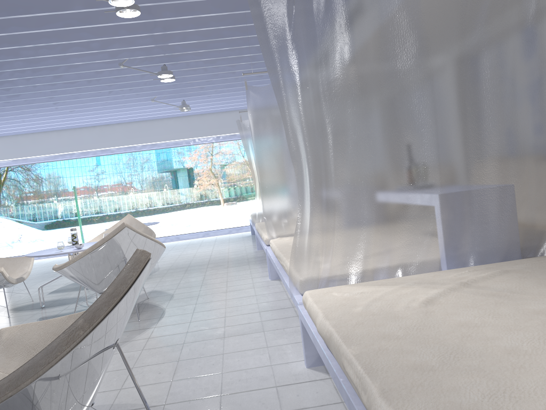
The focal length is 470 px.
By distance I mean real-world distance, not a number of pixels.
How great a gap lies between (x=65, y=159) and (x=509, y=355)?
9.49 metres

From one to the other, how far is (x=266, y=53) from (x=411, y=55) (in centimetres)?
71

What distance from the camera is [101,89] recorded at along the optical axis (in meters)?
6.47

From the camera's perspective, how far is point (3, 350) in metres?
1.83

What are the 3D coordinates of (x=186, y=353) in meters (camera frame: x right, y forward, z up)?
(-0.50, 2.73, -0.86)

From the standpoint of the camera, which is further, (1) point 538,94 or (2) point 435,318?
(1) point 538,94

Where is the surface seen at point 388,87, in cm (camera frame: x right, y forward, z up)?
(58, 236, 59)

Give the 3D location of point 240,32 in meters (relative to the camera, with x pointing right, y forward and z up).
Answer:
(-0.33, 4.88, 1.77)

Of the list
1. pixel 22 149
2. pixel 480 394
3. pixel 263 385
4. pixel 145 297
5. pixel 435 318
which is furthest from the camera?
pixel 22 149

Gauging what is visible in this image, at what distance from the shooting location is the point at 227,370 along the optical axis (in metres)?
2.39

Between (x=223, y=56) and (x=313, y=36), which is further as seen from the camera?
(x=223, y=56)

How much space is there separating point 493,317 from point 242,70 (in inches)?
211

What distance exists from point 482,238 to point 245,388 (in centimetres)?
140

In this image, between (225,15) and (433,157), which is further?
(225,15)

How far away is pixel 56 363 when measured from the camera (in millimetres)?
1192

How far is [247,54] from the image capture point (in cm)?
559

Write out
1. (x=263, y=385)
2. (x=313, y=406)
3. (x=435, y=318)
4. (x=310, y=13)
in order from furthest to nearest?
(x=310, y=13) > (x=263, y=385) > (x=313, y=406) > (x=435, y=318)

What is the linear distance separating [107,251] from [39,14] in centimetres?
194

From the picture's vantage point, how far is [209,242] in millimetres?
8529

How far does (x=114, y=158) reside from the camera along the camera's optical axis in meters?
11.0

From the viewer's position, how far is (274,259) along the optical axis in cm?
385

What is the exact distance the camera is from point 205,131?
940 cm

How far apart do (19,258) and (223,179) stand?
21.4 ft
